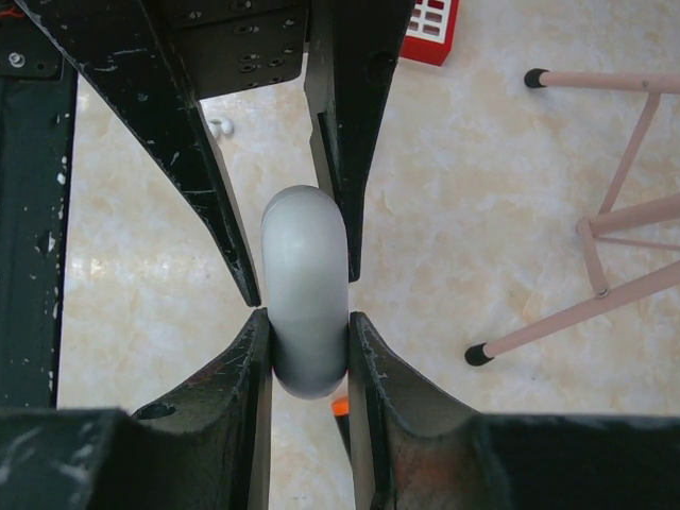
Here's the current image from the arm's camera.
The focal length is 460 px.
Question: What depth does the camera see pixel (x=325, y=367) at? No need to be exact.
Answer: ~5 inches

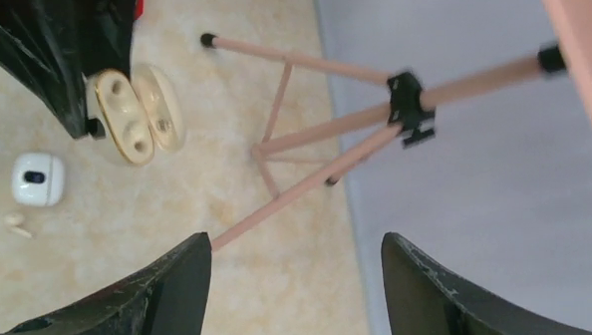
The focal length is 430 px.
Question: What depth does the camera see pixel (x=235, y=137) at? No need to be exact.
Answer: ~24 inches

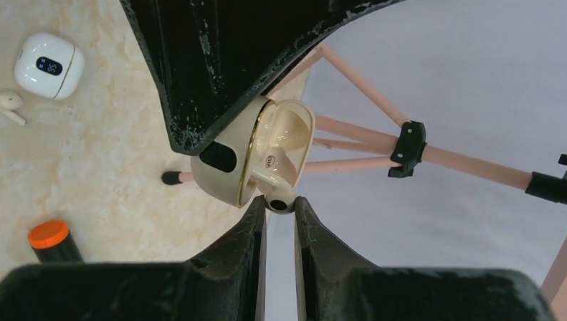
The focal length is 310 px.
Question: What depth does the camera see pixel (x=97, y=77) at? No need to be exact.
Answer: ~13 inches

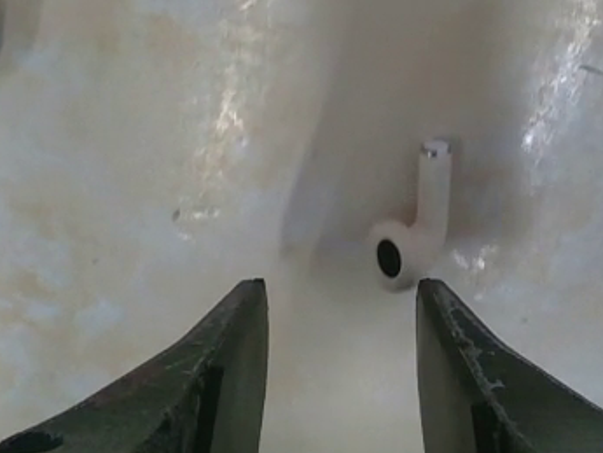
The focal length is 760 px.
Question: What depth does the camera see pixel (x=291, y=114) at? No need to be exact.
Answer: ~6 inches

